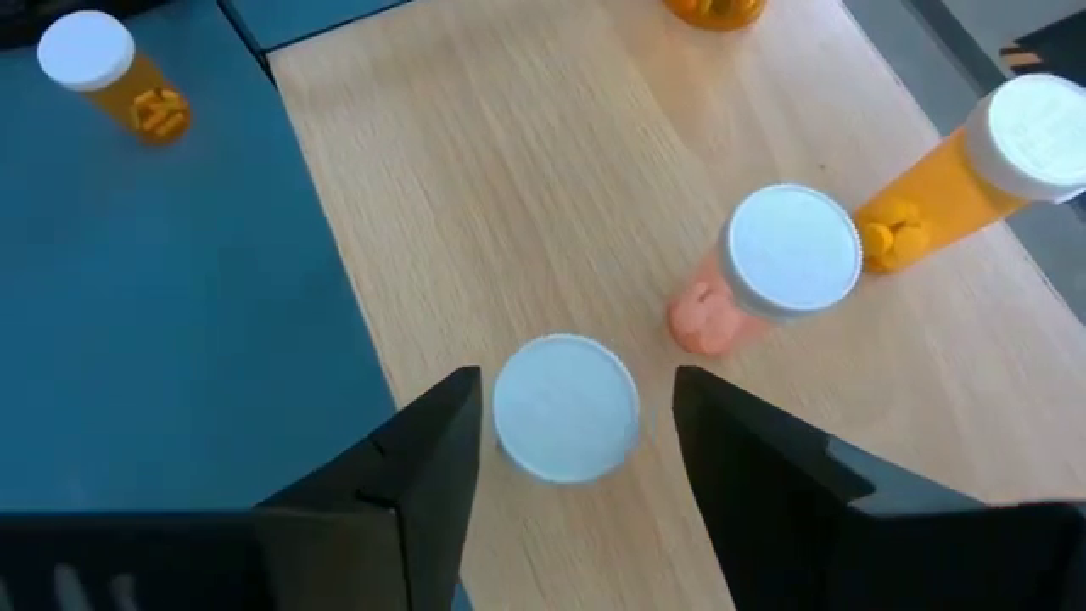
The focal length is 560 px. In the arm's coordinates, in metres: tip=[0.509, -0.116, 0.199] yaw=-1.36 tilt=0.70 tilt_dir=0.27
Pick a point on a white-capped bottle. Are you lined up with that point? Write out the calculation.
White-capped bottle: pixel (564, 404)
Where the gripper would land if lowered vertically: (593, 399)
Gap right in the image ≈ -0.006 m
Gap up in the image ≈ -0.003 m
Image right, in the arm's axes = (cos(yaw), sin(yaw)) = (cos(-1.36), sin(-1.36)) = (0.209, -0.978)
Image up, in the arm's axes = (-sin(yaw), cos(yaw)) = (0.978, 0.209)
Move = gap right × image right + gap up × image up = -0.006 × (0.209, -0.978) + (-0.003) × (0.978, 0.209) = (-0.004, 0.005) m
Goal = tip + move = (0.509, -0.116) + (-0.004, 0.005) = (0.505, -0.111) m
Length of the move = √((-0.004)² + 0.005²) = 0.006 m
Lined up (within 0.02 m)? 0.006 < 0.02, so yes
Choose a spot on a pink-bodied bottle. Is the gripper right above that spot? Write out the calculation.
Pink-bodied bottle: pixel (789, 255)
Where the gripper would land if lowered vertically: (593, 399)
Gap right in the image ≈ 0.037 m
Gap up in the image ≈ 0.026 m
Image right, in the arm's axes = (cos(yaw), sin(yaw)) = (cos(-1.36), sin(-1.36)) = (0.209, -0.978)
Image up, in the arm's axes = (-sin(yaw), cos(yaw)) = (0.978, 0.209)
Move = gap right × image right + gap up × image up = 0.037 × (0.209, -0.978) + 0.026 × (0.978, 0.209) = (0.033, -0.031) m
Goal = tip + move = (0.509, -0.116) + (0.033, -0.031) = (0.542, -0.147) m
Length of the move = √(0.033² + (-0.031)²) = 0.045 m
Lined up (within 0.02 m)? 0.045 ≥ 0.02, so no
